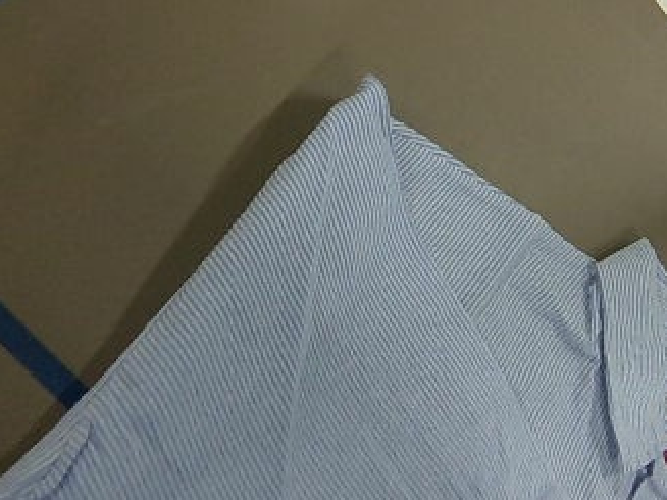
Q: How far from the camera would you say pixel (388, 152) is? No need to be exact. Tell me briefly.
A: Seen from the camera, pixel (388, 152) lies at a depth of 46 cm.
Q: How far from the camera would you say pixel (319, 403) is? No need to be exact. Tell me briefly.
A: Seen from the camera, pixel (319, 403) lies at a depth of 42 cm.
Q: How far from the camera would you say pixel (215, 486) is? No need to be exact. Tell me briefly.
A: Seen from the camera, pixel (215, 486) lies at a depth of 39 cm.
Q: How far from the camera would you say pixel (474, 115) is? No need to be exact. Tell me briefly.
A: Seen from the camera, pixel (474, 115) lies at a depth of 49 cm.
